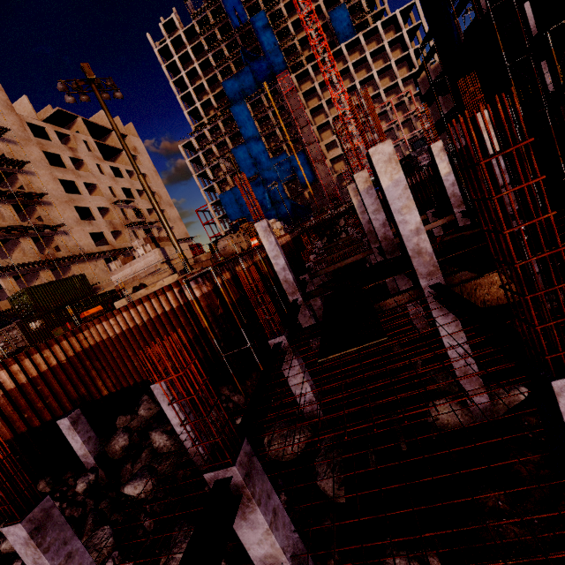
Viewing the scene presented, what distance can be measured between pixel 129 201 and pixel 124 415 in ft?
146

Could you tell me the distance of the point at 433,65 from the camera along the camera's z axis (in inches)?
1485

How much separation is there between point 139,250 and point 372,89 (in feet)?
234

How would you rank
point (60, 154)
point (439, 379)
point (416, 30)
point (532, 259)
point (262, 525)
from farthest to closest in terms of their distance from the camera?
1. point (416, 30)
2. point (60, 154)
3. point (439, 379)
4. point (262, 525)
5. point (532, 259)

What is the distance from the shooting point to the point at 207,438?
14.6ft

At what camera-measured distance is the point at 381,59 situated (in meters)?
64.4

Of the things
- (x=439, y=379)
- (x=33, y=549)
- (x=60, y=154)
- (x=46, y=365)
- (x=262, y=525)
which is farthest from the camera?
(x=60, y=154)

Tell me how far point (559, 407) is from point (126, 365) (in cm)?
1831

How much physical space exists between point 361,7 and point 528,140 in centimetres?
8967

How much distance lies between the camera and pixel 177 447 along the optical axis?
471 inches

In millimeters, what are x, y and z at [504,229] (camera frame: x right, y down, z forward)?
(2450, -580, 3117)

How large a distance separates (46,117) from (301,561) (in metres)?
62.7

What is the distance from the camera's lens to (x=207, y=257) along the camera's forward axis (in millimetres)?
23812

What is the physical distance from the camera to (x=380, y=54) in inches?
2527

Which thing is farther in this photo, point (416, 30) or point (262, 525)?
point (416, 30)

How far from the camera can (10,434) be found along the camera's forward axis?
11.7 meters

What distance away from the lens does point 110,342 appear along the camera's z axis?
1620cm

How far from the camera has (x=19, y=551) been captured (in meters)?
5.81

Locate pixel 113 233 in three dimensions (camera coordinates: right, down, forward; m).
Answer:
(-28.18, -8.17, 47.09)

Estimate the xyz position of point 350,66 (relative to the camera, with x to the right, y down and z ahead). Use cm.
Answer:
(1486, -4749, 6216)

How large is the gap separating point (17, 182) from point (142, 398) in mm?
36770

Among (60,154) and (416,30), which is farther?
(416,30)

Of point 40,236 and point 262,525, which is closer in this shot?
point 262,525
